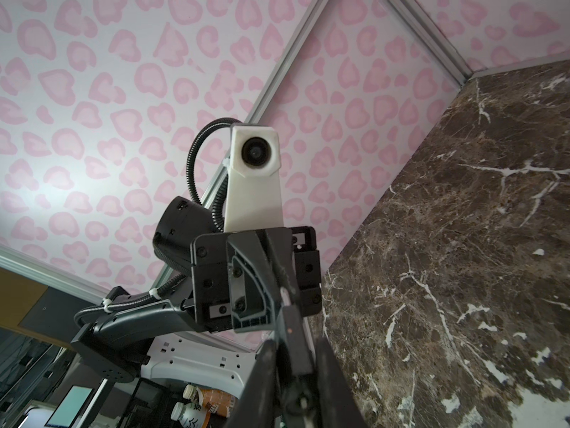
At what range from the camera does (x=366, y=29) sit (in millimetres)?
577

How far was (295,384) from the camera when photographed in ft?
0.220

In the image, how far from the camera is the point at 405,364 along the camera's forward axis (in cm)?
37.0

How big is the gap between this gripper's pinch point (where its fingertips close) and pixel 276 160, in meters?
0.120

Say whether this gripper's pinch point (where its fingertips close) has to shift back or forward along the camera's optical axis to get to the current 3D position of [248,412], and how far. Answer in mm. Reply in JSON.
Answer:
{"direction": "back", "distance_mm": 37}

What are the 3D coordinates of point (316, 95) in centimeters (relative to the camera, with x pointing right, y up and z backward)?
(8.4, 28.7, -61.8)

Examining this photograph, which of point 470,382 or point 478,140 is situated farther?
point 478,140

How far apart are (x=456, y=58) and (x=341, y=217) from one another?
47.7cm

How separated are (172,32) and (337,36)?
0.384 metres

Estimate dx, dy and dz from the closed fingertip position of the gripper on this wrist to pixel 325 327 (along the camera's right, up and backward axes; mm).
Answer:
(98, -209, -489)

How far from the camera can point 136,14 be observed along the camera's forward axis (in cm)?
53.7

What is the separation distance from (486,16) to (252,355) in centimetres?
77.3

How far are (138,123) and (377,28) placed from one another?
62.6 cm

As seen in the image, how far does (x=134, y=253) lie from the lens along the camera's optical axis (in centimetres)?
70.1

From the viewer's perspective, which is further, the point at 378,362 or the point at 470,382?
the point at 378,362

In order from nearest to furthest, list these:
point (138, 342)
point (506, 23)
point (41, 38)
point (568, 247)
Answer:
point (568, 247) → point (138, 342) → point (506, 23) → point (41, 38)

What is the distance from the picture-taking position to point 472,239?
1.221 feet

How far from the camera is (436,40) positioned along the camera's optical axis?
1.858ft

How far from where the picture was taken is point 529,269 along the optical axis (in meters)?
0.292

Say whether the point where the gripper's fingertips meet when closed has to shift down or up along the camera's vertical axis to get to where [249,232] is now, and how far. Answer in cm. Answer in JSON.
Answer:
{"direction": "up", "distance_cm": 3.8}

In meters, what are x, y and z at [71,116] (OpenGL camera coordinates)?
(-0.501, 0.216, -0.586)

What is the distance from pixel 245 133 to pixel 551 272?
1.245 ft

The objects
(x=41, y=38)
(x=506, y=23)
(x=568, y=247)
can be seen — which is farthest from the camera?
(x=41, y=38)

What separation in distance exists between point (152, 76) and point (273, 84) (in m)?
0.285

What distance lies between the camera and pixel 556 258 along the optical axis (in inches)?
10.76

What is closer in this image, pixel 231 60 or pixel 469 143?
pixel 469 143

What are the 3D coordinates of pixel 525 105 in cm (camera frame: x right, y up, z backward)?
(42.5, 17.9, -40.4)
